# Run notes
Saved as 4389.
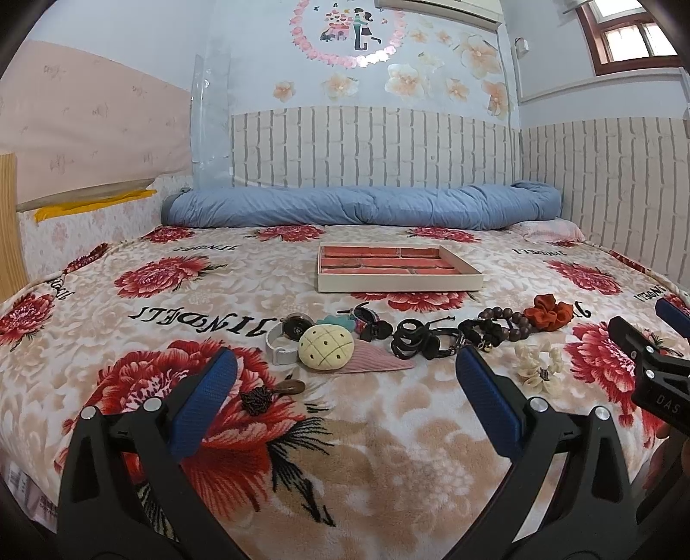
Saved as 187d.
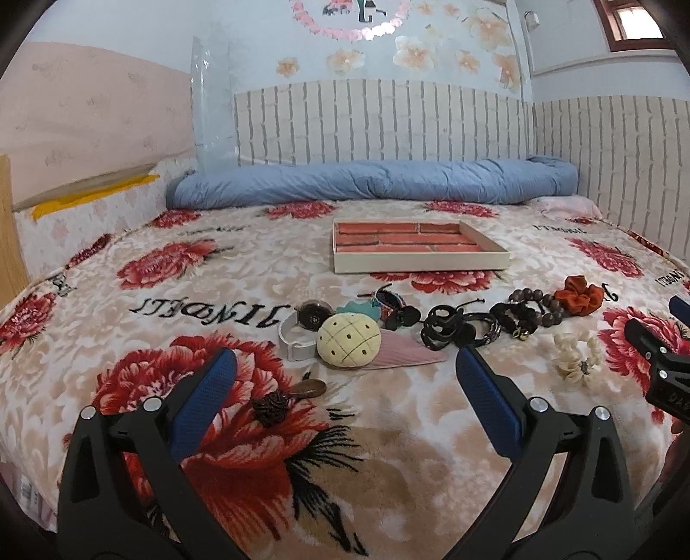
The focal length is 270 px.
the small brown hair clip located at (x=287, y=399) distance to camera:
7.7 in
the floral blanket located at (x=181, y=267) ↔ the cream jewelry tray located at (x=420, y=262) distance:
18.2 in
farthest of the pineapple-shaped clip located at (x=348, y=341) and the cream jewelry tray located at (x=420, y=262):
the cream jewelry tray
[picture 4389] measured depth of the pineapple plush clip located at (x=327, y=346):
10.4 in
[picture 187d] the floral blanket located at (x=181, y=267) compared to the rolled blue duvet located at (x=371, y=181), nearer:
the floral blanket
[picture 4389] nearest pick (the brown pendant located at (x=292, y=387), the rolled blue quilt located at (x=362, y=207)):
the brown pendant
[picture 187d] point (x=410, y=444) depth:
6.2 in
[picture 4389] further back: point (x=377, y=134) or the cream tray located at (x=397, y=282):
point (x=377, y=134)
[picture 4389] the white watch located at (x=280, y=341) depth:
13.0 in
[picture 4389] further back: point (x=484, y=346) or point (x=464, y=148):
point (x=464, y=148)
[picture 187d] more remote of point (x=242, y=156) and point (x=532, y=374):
point (x=242, y=156)
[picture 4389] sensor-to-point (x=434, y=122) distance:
52.1 in
